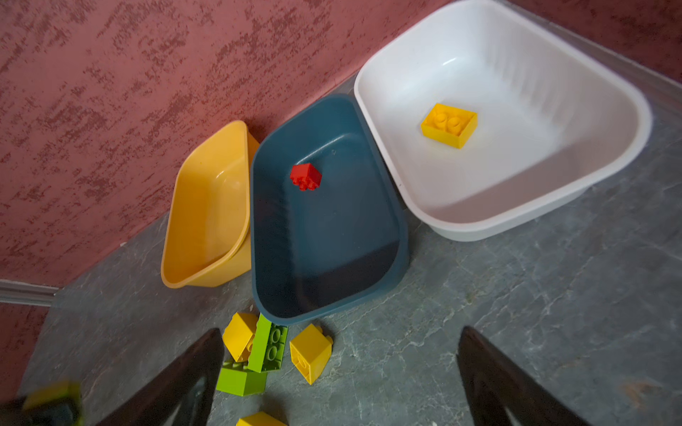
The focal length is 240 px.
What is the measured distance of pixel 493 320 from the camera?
0.20 m

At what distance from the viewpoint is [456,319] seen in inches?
8.24

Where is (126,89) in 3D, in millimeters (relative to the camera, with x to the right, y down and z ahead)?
(-319, -166, 364)

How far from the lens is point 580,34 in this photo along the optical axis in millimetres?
309

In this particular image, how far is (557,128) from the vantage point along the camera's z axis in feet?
0.73

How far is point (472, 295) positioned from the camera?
21.1 cm

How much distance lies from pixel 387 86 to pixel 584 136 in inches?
8.24

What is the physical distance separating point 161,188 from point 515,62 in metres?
0.63

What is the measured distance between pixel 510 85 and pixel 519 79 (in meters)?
0.01

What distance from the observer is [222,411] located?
27.9 cm

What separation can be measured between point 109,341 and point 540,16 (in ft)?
2.85

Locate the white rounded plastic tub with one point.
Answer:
[480,233]

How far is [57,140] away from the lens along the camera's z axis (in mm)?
389

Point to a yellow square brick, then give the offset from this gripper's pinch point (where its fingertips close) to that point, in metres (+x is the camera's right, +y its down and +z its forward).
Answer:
[450, 125], offset (0.126, -0.134, 0.170)

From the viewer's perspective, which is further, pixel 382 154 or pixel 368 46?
pixel 368 46

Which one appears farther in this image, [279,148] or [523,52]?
[279,148]

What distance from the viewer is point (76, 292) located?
57.8 centimetres

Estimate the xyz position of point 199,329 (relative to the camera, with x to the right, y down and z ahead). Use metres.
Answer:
(-0.198, 0.166, 0.345)

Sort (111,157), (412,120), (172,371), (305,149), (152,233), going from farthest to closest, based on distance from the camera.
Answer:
1. (152,233)
2. (111,157)
3. (305,149)
4. (412,120)
5. (172,371)
